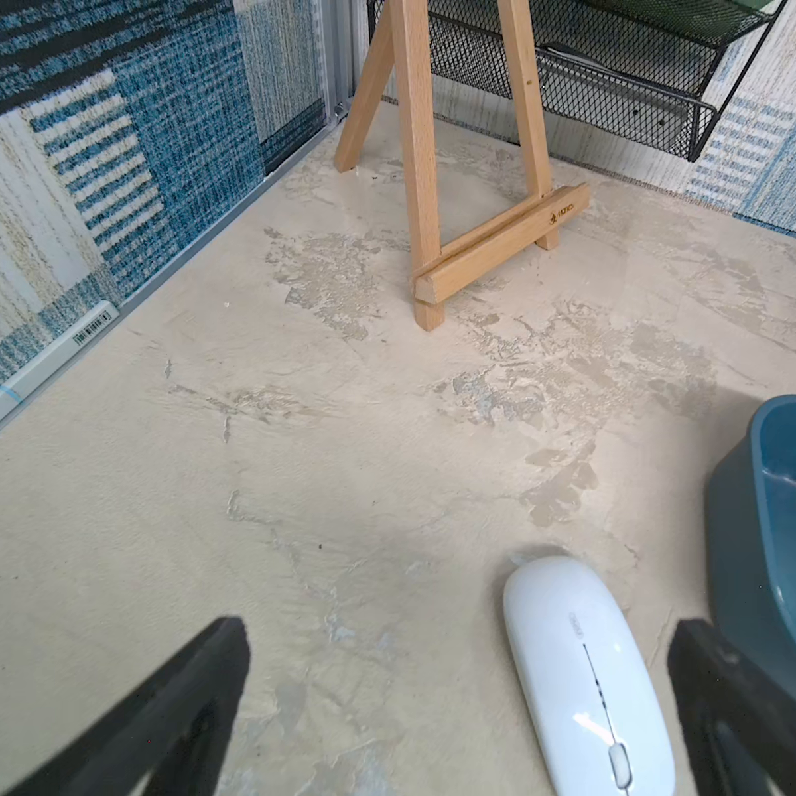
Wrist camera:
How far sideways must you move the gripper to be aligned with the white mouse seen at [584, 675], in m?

right: 0.055 m

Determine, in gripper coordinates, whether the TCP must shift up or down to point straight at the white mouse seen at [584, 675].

down

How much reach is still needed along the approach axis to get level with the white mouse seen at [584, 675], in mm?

62 mm

